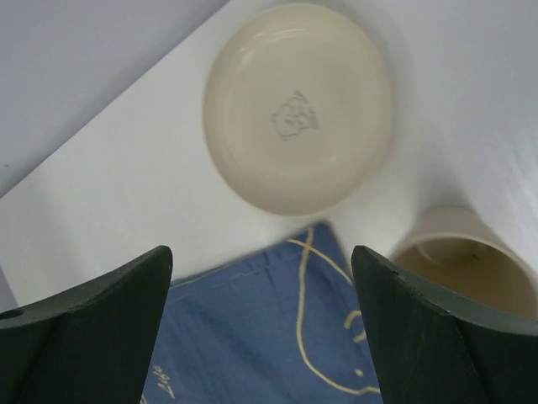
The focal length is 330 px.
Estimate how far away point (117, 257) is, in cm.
52.3
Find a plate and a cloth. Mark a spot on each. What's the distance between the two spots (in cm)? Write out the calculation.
Plate: pixel (298, 114), depth ≈ 33.3 cm
Cloth: pixel (264, 328), depth ≈ 41.1 cm
Difference in the image plane ≈ 24.9 cm
Depth difference = 41.1 - 33.3 = 7.8 cm
Straight-line distance = √(difference in the image plane² + depth difference²) = √(24.9² + 7.8²) = 26.1 cm
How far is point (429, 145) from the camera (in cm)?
28.4
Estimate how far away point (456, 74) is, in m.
0.264
